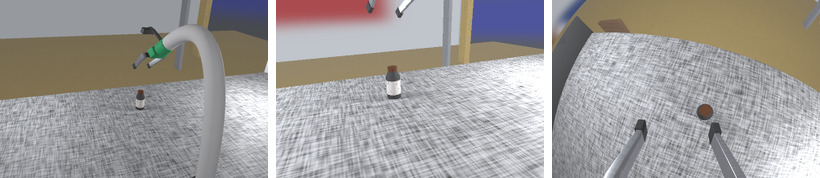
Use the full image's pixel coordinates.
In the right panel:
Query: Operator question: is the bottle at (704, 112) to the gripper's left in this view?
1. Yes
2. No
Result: 2
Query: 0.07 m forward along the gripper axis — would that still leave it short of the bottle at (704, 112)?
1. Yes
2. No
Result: 1
